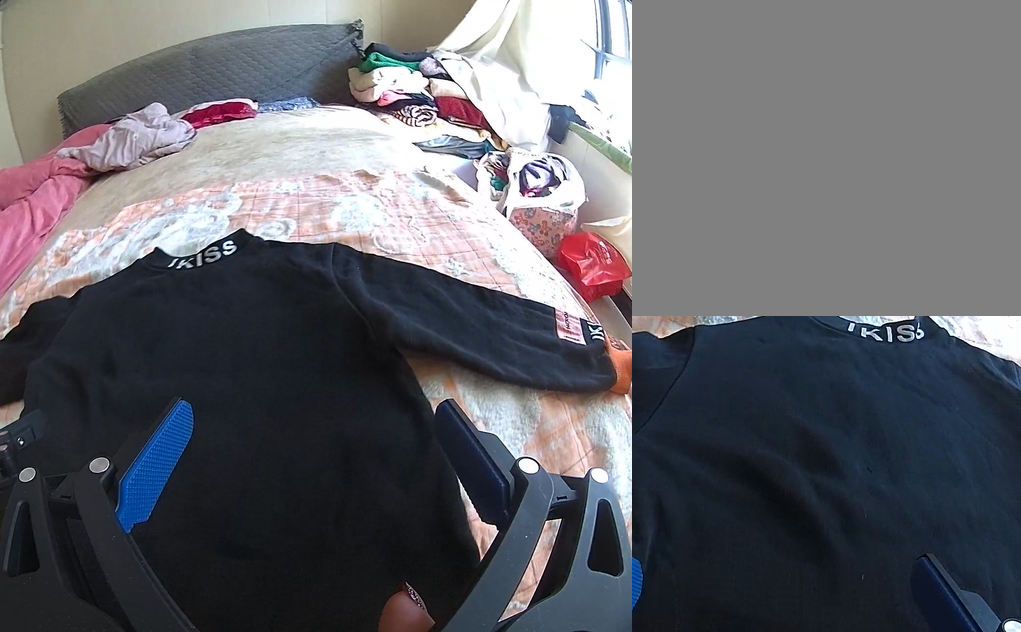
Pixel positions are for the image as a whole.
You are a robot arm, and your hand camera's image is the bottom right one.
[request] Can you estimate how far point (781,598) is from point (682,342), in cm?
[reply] ~23 cm
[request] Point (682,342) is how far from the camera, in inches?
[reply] ~10 in
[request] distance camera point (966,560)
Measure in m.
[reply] ~0.20 m
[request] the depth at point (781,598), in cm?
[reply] ~16 cm
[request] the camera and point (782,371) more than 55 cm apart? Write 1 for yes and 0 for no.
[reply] 0
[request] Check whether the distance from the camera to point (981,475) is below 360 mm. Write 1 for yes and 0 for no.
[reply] 1
